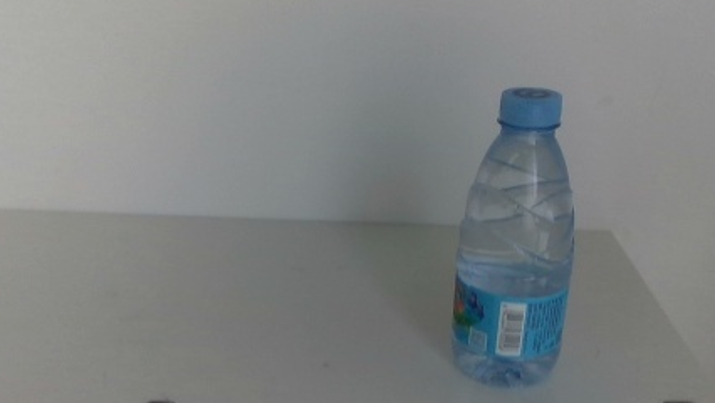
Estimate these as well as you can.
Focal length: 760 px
How wide should I open the fingers to get around the bottle? Give it in millimeters.
63 millimetres
Tell me the actual length of the bottle. Give it in millimeters.
169 millimetres
need distance the blue cap located at <529, 106> to the bottle located at <514, 249>
Give it in millimeters.
76 millimetres
